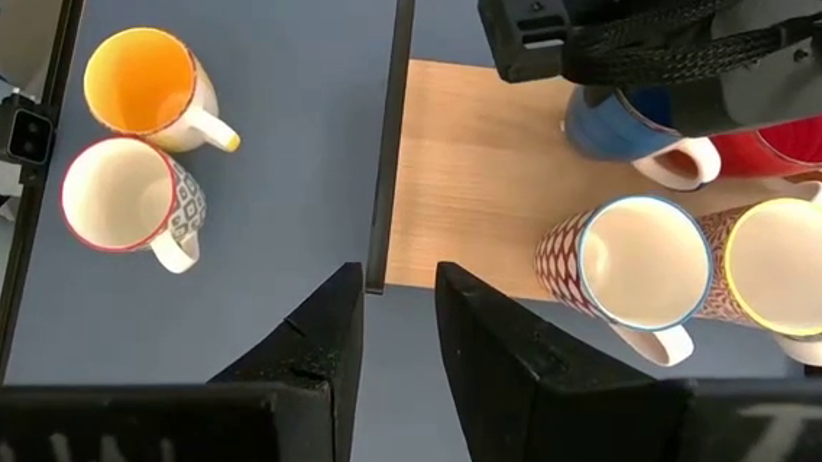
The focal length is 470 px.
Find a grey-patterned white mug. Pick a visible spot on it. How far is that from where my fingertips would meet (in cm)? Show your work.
Where the fingertips would meet: pixel (411, 288), depth ≈ 10.9 cm
Grey-patterned white mug: pixel (133, 203), depth ≈ 39.6 cm
Ahead = object depth - fingertip depth = 39.6 - 10.9 = 28.7 cm
Right of the fingertips ≈ -20.7 cm
Down from the fingertips ≈ -2.2 cm
Total distance = √(ahead² + right² + down²) = √(28.7² + (-20.7)² + (-2.2)²) = 35.5 cm
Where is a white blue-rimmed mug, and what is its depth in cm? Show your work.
Pixel: (623, 258)
Opposite edges: (601, 318), (676, 204)
Size in the image = √((676 - 601)² + (318 - 204)²) = 136 px
Actual size ≈ 8.6 cm
Distance from the camera = focal length · actual size / size in the image = 470 · 8.6 / 136 = 29.7 cm
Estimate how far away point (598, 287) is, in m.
0.301
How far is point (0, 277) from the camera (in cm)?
69.1
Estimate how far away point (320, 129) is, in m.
0.455
